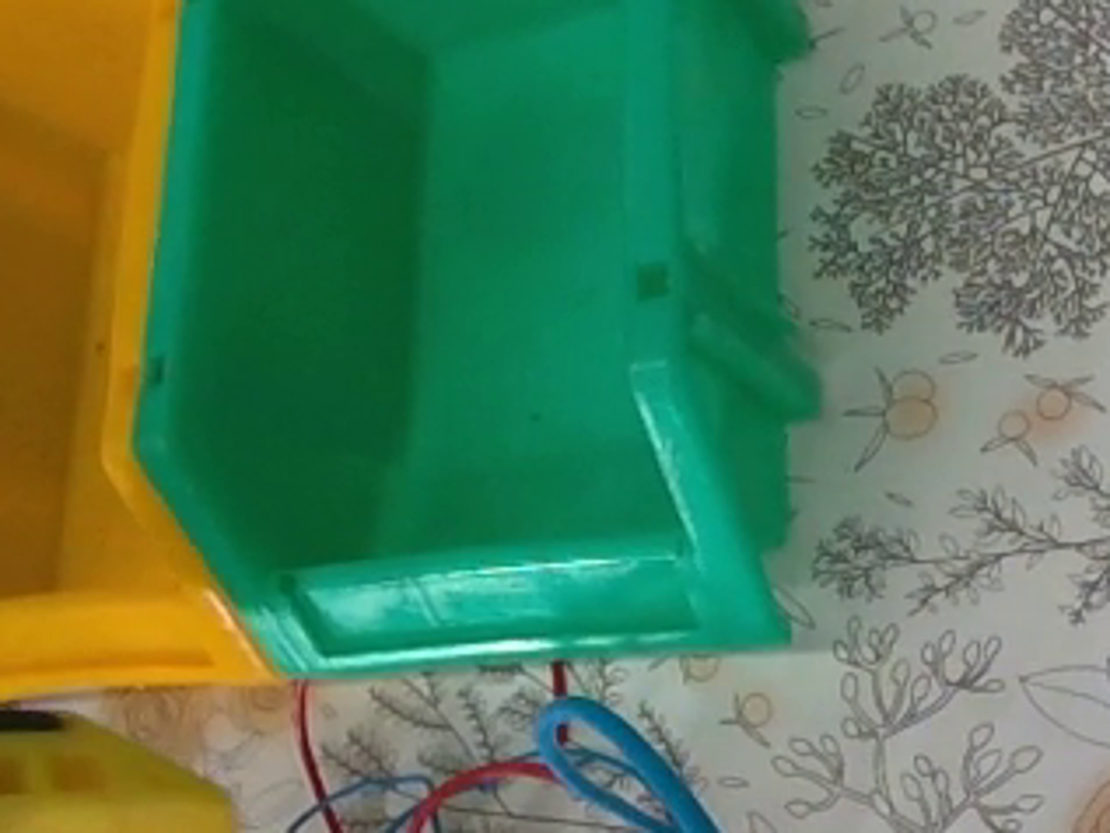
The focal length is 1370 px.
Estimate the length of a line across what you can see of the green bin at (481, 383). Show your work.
Real span ≈ 12.9 cm
Edges: (163, 201), (776, 177)
Span in the image = √((776 − 163)² + (201 − 177)²) = 613 px
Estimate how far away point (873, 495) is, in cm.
29.1
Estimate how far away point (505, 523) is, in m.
0.32
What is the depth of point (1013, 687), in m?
0.27
